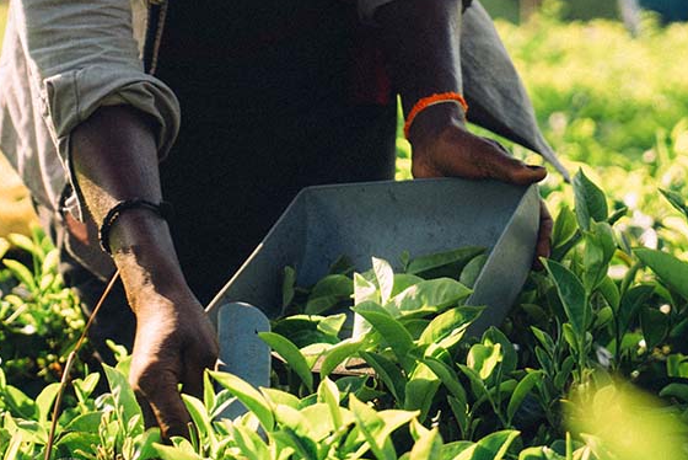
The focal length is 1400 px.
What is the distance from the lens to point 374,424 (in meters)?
1.24

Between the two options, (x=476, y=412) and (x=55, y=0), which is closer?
(x=476, y=412)

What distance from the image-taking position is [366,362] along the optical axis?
1.46 meters

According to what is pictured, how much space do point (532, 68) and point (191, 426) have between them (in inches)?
178

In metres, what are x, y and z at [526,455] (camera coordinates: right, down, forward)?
(0.16, 0.20, 1.27)

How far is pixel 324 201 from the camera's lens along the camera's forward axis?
1.80 meters

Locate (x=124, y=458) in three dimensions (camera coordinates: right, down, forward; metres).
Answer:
(-0.22, 0.23, 1.40)

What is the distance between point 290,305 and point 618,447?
63cm

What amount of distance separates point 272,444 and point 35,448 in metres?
0.33

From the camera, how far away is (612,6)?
2255 cm

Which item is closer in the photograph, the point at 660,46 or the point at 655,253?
the point at 655,253

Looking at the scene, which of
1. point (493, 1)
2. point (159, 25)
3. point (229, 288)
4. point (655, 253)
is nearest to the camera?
point (655, 253)

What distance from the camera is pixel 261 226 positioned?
2.42m

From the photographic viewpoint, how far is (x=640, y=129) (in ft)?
12.4

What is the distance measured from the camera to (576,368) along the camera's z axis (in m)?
1.53

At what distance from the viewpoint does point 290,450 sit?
126 cm

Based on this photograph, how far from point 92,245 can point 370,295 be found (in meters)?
0.75

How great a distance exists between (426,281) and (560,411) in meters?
0.19

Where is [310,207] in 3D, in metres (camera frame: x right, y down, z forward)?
(-0.04, -0.03, 1.80)

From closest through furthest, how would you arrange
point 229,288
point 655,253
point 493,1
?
point 655,253
point 229,288
point 493,1

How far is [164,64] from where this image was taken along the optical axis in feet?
7.35

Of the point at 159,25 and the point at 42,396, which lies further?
the point at 159,25

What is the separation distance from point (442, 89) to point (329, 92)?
343 mm
